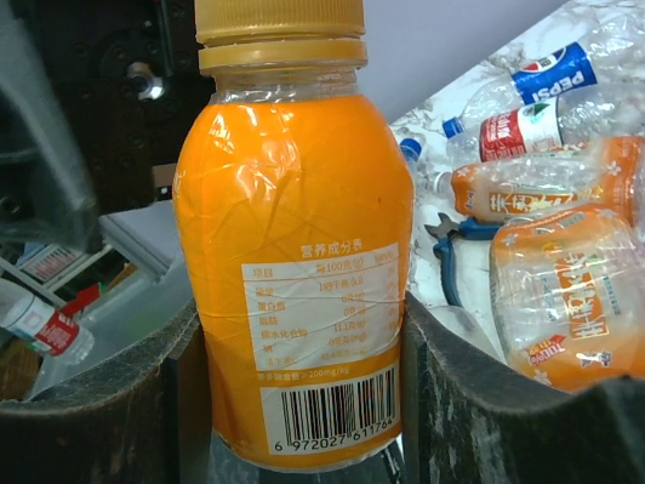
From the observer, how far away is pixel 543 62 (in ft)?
1.73

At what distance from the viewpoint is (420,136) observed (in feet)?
2.25

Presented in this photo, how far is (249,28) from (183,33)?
0.10 meters

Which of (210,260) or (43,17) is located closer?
(210,260)

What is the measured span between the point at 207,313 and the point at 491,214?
0.41 meters

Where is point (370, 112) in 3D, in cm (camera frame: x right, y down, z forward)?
(1.1, -3.0, 11.0)

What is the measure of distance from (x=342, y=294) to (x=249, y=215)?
2.7 cm

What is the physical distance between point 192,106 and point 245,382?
0.13 metres

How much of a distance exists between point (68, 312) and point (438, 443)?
8.672 feet

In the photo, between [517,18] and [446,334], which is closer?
[446,334]

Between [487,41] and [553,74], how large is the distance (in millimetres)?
281

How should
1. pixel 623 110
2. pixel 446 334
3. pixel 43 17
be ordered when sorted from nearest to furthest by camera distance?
1. pixel 446 334
2. pixel 43 17
3. pixel 623 110

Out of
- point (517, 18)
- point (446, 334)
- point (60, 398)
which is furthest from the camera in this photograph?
point (517, 18)

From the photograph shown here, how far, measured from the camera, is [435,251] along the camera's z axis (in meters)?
0.49

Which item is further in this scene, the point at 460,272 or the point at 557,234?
the point at 460,272

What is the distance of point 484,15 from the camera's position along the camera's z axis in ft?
2.42

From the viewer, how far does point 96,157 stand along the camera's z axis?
176 millimetres

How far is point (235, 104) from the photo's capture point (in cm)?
10.4

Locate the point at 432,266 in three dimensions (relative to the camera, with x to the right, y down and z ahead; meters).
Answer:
(0.117, 0.026, 0.504)

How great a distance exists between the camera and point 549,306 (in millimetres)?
328

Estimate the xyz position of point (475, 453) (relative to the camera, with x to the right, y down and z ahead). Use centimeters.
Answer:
(2.2, 3.0, 6.7)

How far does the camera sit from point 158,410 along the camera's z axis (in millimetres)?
87

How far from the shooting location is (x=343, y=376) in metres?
0.11
